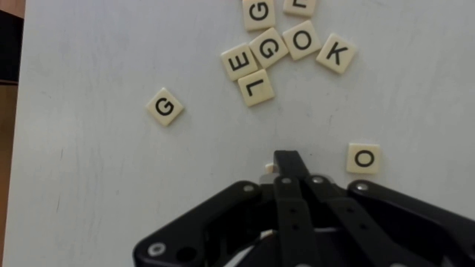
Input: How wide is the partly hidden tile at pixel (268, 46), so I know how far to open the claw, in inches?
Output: Approx. 0.7 inches
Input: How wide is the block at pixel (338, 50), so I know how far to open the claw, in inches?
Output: Approx. 0.7 inches
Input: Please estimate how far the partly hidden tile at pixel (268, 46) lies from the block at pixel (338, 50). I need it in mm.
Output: Approx. 42 millimeters
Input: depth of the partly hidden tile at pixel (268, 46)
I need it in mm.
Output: Approx. 165 millimeters
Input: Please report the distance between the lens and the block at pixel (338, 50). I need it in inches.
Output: Approx. 6.4 inches
